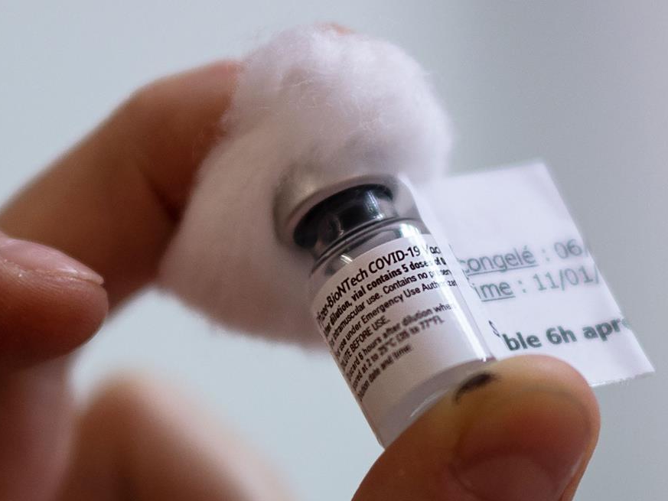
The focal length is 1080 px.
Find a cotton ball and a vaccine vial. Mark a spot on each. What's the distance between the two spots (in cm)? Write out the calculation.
Cotton ball: at (281, 137), depth ≈ 15.7 cm
Vaccine vial: at (384, 300), depth ≈ 14.2 cm
Offset in the image plane ≈ 2.7 cm
Depth offset = 15.7 − 14.2 = 1.5 cm
Total distance = √(offset in the image plane² + depth offset²) = √(2.7² + 1.5²) = 3.1 cm
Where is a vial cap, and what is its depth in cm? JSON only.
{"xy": [324, 187], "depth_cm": 15.1}
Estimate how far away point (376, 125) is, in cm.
15.5
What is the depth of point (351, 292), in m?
0.144
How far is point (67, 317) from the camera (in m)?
0.170
